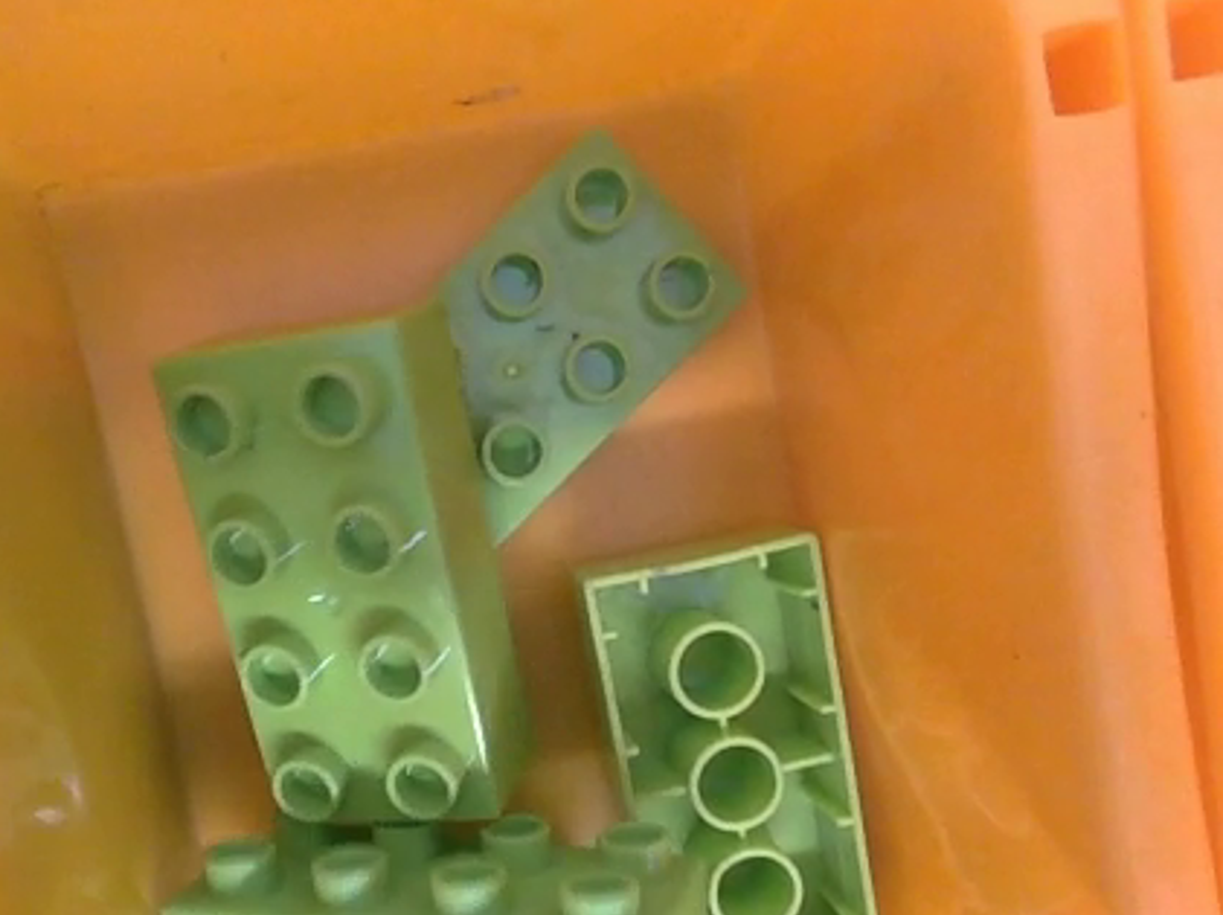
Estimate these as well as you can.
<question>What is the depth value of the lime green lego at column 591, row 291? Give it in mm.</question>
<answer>Close to 152 mm.</answer>
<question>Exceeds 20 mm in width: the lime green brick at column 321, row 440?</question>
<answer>yes</answer>
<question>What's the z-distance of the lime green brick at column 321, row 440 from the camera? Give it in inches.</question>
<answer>It's 5.2 in away.</answer>
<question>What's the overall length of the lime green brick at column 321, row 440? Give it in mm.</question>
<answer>It's about 60 mm long.</answer>
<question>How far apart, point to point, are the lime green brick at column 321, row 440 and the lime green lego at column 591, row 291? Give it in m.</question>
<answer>0.044 m</answer>
